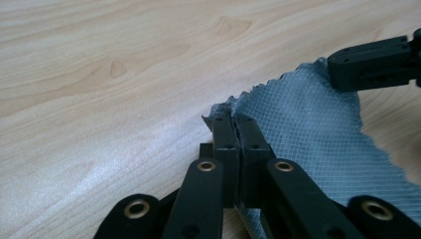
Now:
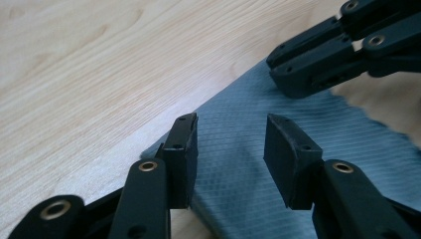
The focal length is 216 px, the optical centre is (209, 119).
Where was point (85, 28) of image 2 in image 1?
[192, 105]
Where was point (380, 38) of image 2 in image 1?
out of view
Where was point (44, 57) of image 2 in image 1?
[148, 139]
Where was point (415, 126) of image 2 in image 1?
out of view
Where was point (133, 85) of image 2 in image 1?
hidden
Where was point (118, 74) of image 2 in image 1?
hidden
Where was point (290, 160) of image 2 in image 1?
on the gripper
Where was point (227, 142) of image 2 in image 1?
moved
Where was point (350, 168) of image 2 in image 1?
on the gripper
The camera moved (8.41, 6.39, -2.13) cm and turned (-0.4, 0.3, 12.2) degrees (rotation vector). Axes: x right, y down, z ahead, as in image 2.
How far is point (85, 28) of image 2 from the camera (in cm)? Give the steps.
In image 1: (192, 105)
Lens distortion: small
With the camera's turn undone = (192, 105) rotated by (0.4, -0.3, -12.2) degrees = (188, 108)
Parallax in x = 188 - 85 = 103 px
Pixels from centre = 188 - 209 = -21 px
Depth = (focal length * move right - pixels from centre * move ahead) / parallax = (216 * 8.41 - (-21) * (-2.13)) / 103 = (1816.56 - 44.73) / 103 = 1771.83 / 103 = 17.2 cm
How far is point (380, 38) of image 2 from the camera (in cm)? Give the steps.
In image 1: out of view, so can't triangulate
Depth by eye ~ 8.6 cm
